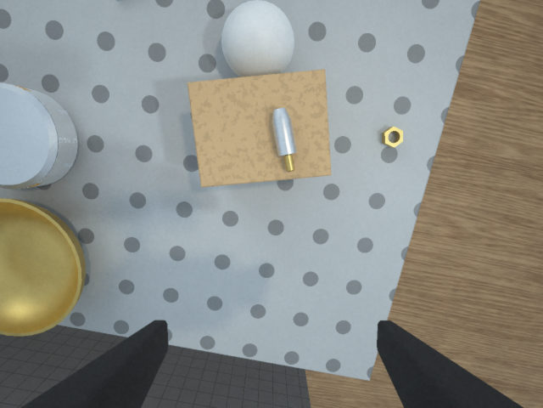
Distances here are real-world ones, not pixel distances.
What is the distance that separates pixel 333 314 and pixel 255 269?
0.304 feet

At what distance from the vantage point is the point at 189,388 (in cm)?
53.6

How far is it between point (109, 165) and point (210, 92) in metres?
0.15

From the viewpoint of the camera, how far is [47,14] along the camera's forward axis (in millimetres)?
261

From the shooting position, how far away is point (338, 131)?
0.917 feet

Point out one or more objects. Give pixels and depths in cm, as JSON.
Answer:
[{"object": "ball", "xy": [257, 39], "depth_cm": 21.4}, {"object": "can", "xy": [34, 138], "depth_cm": 24.5}, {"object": "bowl", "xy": [36, 269], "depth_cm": 29.7}, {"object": "plug", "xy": [284, 136], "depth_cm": 18.4}, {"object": "box", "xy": [249, 127], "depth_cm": 19.5}, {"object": "nut", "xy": [398, 137], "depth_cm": 27.6}]

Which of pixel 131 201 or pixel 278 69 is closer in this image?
pixel 278 69

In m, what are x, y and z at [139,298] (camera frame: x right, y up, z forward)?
(-0.133, -0.095, 0.307)

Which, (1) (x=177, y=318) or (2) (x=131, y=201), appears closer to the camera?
(2) (x=131, y=201)

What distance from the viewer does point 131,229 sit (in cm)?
29.4

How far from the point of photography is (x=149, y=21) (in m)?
0.26

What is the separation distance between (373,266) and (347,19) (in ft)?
0.74

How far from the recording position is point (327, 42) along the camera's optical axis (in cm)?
26.6

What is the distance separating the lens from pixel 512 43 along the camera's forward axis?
90.1 centimetres

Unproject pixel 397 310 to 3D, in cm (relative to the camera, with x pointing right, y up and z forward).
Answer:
(43.2, -36.6, 104.7)

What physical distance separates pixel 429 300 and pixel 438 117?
948mm

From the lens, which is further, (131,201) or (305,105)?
(131,201)

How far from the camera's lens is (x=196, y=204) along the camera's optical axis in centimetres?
29.1
